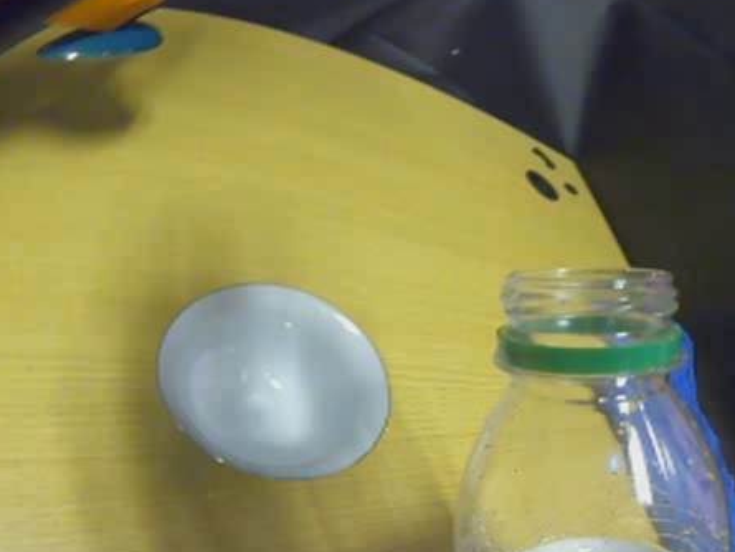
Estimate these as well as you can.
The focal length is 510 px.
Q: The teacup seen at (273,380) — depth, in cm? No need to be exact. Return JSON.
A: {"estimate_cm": 21}
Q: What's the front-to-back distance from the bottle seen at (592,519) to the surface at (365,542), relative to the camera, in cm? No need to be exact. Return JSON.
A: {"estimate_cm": 11}
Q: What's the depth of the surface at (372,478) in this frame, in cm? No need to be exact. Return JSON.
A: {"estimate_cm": 22}
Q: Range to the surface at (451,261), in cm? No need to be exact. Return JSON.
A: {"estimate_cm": 35}
